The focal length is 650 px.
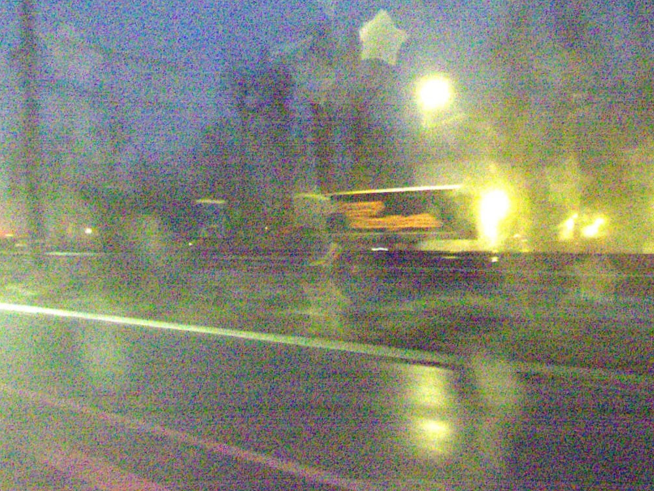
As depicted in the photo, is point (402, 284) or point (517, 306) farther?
point (402, 284)

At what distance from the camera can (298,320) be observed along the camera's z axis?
10.7m

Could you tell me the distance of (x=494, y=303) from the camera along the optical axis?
10.6 meters

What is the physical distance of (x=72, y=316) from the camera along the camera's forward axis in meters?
13.2

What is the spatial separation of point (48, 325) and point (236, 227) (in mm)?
46549

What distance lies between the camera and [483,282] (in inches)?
508

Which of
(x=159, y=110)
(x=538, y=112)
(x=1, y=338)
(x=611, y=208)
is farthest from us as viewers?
(x=538, y=112)

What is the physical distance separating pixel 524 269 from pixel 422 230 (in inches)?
904

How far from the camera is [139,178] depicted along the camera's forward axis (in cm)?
7566

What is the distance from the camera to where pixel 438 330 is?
9061mm

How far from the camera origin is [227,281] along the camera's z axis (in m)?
15.9

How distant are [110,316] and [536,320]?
7.79 meters

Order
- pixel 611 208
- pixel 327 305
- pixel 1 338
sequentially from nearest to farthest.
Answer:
pixel 1 338 < pixel 327 305 < pixel 611 208

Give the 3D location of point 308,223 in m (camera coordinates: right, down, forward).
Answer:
(-1.15, -1.41, 42.03)

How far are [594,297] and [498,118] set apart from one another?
106ft

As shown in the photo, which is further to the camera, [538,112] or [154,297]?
[538,112]

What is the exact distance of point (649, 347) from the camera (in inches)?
291

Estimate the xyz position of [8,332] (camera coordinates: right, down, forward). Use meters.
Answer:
(-5.33, 1.41, 11.35)

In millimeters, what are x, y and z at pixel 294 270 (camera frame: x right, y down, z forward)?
(-810, 602, 16565)

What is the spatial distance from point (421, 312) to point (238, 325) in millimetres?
2956

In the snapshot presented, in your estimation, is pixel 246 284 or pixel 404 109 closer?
pixel 246 284

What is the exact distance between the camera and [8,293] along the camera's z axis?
16709 millimetres

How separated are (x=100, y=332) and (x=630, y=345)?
825cm
